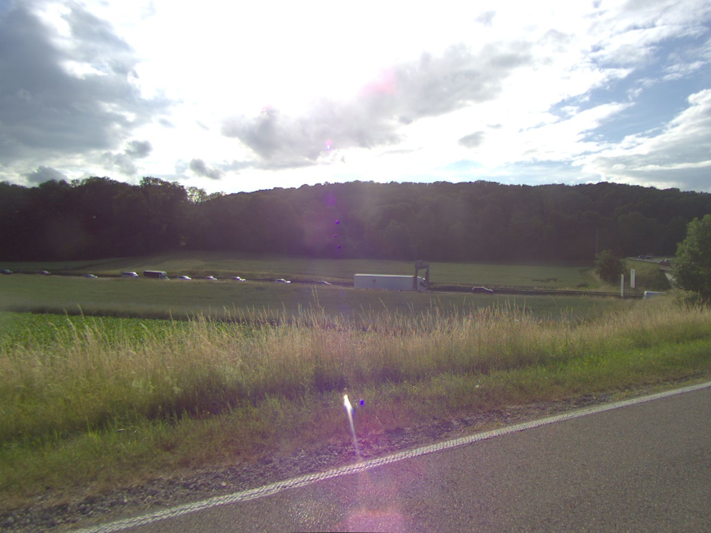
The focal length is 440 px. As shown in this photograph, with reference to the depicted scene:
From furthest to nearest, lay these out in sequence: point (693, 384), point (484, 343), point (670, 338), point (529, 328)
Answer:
point (670, 338), point (529, 328), point (484, 343), point (693, 384)

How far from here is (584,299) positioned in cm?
6575

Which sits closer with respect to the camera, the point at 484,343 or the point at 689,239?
the point at 484,343

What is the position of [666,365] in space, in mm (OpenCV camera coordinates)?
(5061, 1547, 7287)

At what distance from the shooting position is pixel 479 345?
7321mm

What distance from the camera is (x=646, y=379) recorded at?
6.47m

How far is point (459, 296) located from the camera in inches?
2837

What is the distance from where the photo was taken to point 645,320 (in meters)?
11.8

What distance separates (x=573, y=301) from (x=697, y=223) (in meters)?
27.1

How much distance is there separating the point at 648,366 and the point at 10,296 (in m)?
46.4

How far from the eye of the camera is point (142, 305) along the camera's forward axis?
108ft

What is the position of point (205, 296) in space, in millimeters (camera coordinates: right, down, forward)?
(-23346, 4408, 67298)

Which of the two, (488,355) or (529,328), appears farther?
(529,328)

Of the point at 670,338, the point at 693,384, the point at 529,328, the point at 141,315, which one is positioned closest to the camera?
the point at 693,384

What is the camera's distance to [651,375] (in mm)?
6689

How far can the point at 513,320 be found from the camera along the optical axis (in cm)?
806

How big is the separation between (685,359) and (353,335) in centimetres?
596

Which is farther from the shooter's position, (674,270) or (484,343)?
(674,270)

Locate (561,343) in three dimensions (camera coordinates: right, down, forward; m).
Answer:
(3.97, 1.43, 8.57)

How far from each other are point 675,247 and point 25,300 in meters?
56.9

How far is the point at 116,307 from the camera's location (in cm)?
3333

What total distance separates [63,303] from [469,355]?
37300mm

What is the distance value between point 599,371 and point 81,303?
37.3 m
